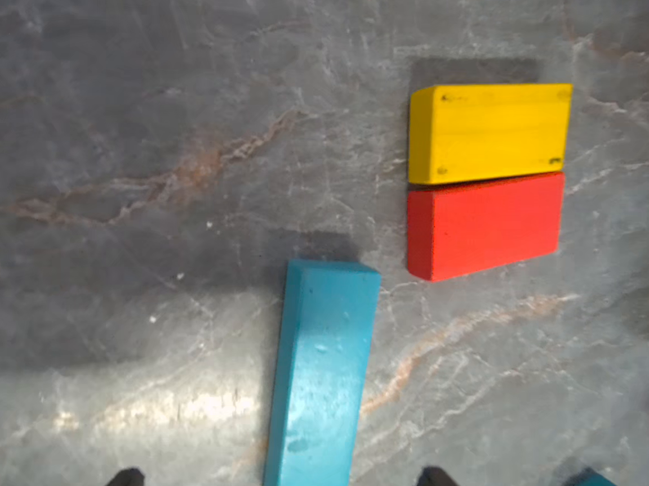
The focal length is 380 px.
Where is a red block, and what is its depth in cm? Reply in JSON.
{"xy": [476, 227], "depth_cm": 13.6}
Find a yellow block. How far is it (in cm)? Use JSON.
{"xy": [484, 131], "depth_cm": 12.8}
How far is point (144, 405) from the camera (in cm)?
12.9
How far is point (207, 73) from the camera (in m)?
0.112
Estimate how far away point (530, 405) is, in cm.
19.1
